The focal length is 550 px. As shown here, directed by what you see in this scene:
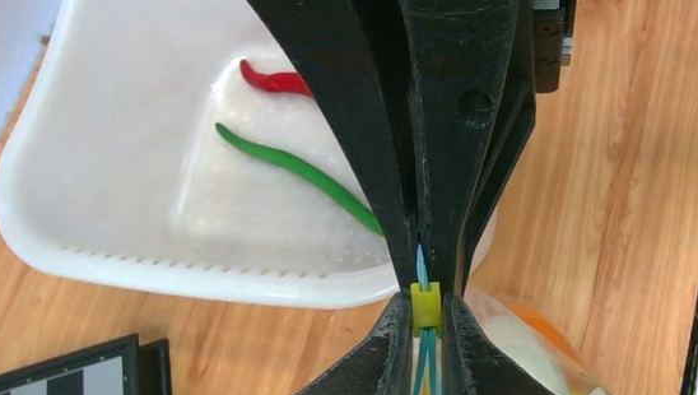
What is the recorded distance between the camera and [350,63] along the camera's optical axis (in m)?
0.115

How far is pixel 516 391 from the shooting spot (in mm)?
78

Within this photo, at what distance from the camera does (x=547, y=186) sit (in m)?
0.409

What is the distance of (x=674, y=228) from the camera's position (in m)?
0.362

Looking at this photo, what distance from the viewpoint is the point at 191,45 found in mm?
534

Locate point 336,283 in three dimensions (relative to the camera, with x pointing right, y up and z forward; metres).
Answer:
(-0.005, -0.044, 0.281)

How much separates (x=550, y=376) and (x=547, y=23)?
16.0 centimetres

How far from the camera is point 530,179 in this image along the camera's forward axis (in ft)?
1.366

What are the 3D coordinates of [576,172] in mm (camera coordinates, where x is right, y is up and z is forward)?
(174, 20, 404)

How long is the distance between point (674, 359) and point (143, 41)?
1.579ft

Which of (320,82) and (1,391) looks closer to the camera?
(320,82)

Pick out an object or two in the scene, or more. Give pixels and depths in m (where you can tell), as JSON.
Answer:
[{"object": "red pepper", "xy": [271, 82], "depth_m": 0.530}, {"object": "white basket", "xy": [89, 222], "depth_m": 0.425}, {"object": "yellow slider", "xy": [427, 301], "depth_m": 0.139}, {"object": "zipper", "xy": [432, 375]}, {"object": "green pepper", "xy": [294, 167], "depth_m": 0.486}]

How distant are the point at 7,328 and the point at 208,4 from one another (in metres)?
0.355

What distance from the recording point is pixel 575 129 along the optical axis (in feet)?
1.368

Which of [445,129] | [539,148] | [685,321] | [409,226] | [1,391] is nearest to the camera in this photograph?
[445,129]

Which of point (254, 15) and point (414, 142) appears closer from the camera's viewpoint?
point (414, 142)

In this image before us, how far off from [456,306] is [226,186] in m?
0.417

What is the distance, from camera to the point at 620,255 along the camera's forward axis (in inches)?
14.55
